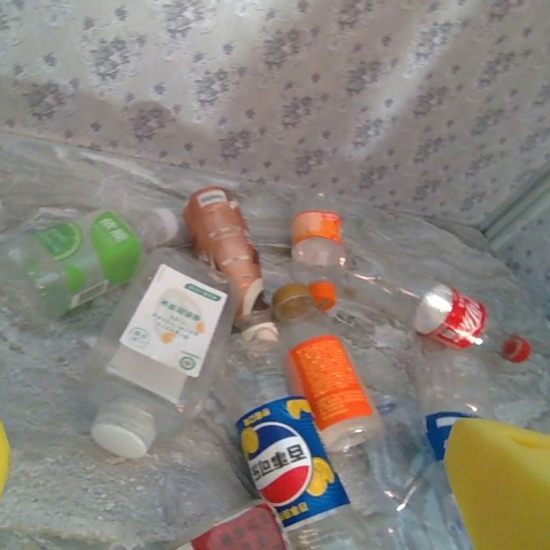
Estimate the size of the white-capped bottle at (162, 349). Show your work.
Physical size ≈ 16.4 cm
Edges: (110, 450), (205, 266)
Size in pixels = √((205 − 110)² + (450 − 266)²) = 207 px
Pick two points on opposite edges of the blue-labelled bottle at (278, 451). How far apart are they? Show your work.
Physical size ≈ 5.2 cm
Edges: (248, 465), (317, 434)
Size in pixels = √((317 − 248)² + (465 − 434)²) = 76 px
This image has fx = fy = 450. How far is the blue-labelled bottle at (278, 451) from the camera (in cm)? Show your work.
Distance = focal length × physical size ÷ size in pixels = 450 × 5.2 ÷ 76 = 30.8 cm
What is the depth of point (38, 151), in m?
0.477
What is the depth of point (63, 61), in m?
0.458
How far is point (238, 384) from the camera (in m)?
0.387
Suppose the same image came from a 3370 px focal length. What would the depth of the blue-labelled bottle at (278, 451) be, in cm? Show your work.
Distance = focal length × physical size ÷ size in pixels = 3370 × 5.2 ÷ 76 = 230.6 cm
